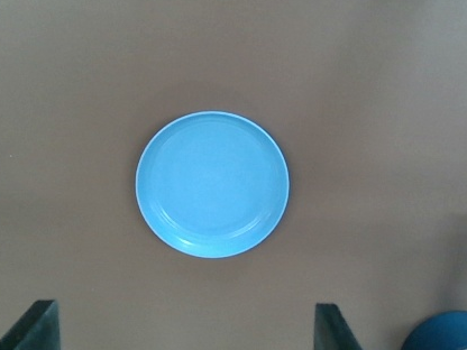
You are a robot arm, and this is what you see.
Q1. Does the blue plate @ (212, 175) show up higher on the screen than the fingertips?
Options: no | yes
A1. yes

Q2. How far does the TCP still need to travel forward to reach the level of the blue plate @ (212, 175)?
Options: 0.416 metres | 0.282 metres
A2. 0.416 metres

